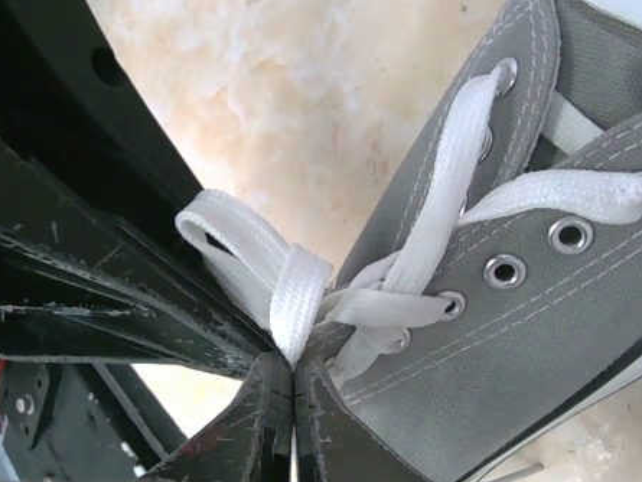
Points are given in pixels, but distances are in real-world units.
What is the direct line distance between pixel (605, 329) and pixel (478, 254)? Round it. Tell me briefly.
About 0.03 meters apart.

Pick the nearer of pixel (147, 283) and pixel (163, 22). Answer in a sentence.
It's pixel (147, 283).

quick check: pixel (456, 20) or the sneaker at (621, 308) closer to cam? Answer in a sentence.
The nearer one is the sneaker at (621, 308).

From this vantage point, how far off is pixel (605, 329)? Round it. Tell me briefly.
Depth: 0.14 meters.

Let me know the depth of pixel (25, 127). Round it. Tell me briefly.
Roughly 0.14 meters.

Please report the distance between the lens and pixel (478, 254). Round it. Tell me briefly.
0.15 meters or so.

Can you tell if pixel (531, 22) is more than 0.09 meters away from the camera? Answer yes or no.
Yes.

